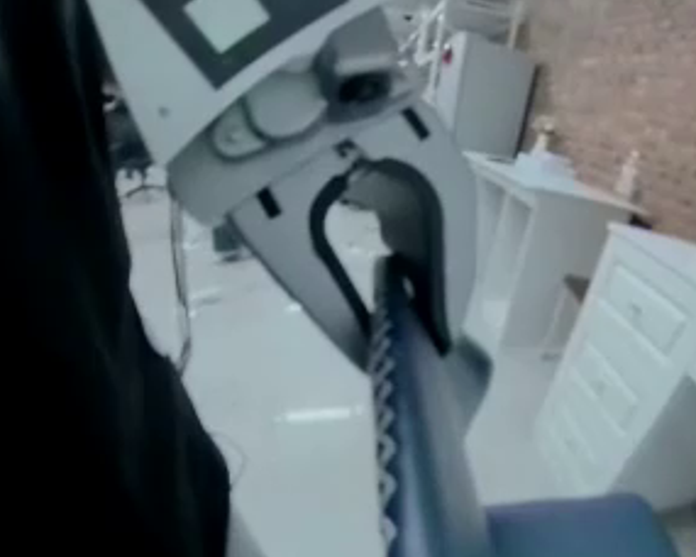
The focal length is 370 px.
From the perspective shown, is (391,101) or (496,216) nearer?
(391,101)

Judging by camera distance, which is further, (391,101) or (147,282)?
(147,282)

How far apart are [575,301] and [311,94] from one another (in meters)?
1.574

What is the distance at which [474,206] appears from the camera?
174mm

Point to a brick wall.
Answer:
[677, 25]

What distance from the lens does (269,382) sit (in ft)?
4.693

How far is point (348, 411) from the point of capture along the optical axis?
1258mm

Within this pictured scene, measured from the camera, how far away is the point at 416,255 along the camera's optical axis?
0.191 metres

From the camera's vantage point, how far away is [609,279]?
755 mm

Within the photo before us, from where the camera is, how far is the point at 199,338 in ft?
5.731

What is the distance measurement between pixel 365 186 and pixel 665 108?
183.6cm

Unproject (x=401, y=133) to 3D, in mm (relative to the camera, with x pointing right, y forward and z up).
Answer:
(21, 165, 64)

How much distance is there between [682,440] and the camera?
0.542 metres

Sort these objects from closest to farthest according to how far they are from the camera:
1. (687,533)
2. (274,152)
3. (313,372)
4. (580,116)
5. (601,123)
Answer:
(274,152) < (687,533) < (313,372) < (601,123) < (580,116)

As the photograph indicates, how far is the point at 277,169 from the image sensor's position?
0.159 metres

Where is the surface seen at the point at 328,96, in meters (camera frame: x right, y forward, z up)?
(-0.010, 0.153, 0.072)

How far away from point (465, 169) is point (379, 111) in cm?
4.6

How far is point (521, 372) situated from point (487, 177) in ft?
3.497
